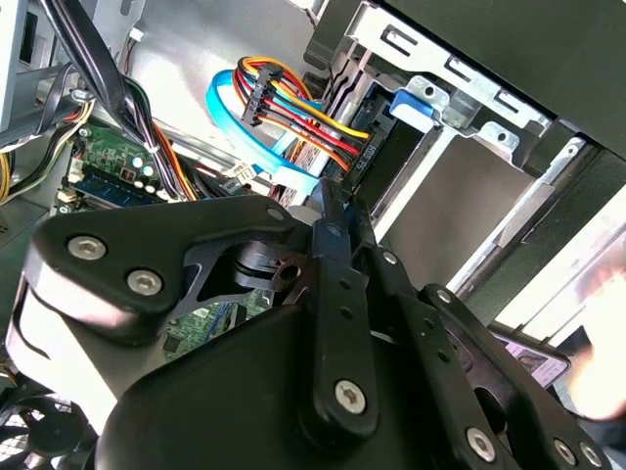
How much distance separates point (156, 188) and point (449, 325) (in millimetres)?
260

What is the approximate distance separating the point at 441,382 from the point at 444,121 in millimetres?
110

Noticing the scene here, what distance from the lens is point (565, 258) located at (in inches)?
14.67

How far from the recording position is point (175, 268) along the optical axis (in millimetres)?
75

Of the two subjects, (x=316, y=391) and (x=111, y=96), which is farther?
(x=111, y=96)

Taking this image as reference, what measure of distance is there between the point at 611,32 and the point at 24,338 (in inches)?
7.11

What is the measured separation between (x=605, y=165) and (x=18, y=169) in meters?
0.38

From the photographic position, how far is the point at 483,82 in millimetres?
132

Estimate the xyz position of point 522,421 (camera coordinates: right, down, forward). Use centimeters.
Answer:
(4.7, 4.2, 8.6)

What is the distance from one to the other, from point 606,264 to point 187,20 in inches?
16.21

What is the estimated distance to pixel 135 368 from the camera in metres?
0.07

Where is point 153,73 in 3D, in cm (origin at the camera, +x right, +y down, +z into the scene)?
(-11.8, -11.8, 28.6)

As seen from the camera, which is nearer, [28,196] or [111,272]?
[111,272]

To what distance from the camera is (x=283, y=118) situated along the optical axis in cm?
15.7

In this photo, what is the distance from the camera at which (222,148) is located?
0.31 meters

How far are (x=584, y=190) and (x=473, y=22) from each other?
0.08 m

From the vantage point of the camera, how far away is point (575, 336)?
42.5 centimetres

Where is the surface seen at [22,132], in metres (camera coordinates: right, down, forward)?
(-0.162, -0.056, 0.215)

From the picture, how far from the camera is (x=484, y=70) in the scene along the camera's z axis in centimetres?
13.1

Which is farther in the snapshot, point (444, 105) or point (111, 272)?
point (444, 105)

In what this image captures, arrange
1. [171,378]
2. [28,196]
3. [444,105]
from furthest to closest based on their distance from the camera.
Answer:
[28,196] → [444,105] → [171,378]

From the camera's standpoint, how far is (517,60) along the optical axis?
12.6 centimetres

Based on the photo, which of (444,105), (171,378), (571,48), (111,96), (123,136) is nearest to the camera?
(171,378)
